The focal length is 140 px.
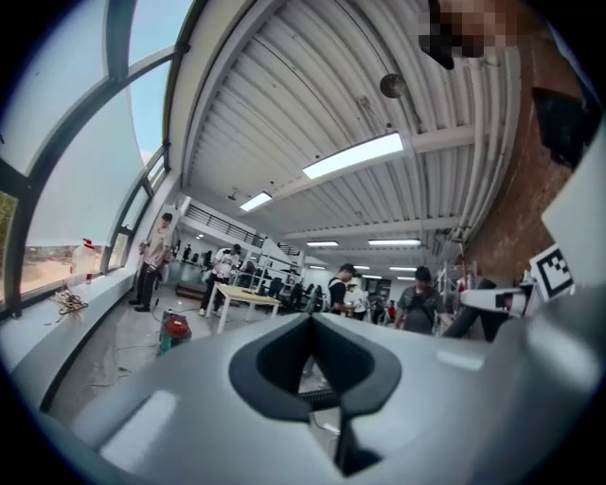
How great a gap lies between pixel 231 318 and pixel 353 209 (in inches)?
136.86

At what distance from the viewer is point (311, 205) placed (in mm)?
3100

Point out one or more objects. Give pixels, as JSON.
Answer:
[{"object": "vacuum cleaner", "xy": [174, 328]}]

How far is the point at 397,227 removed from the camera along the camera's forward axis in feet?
9.191

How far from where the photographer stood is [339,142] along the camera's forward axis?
152.5 cm

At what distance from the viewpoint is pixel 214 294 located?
7.824 ft

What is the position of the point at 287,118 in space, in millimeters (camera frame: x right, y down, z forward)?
(-221, -1442, 1343)

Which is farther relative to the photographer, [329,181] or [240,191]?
[240,191]

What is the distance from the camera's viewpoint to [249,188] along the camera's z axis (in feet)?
9.577

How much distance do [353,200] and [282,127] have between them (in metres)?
1.747

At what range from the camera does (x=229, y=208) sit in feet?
12.749

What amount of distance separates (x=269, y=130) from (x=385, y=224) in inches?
113.99

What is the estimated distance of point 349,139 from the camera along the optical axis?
144.4 cm

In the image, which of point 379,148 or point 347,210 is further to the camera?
point 347,210

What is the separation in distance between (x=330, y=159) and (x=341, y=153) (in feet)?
0.465

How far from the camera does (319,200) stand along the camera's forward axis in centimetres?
284.1

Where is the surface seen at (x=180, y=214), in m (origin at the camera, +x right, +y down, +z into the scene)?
(-2.559, -0.578, 2.322)
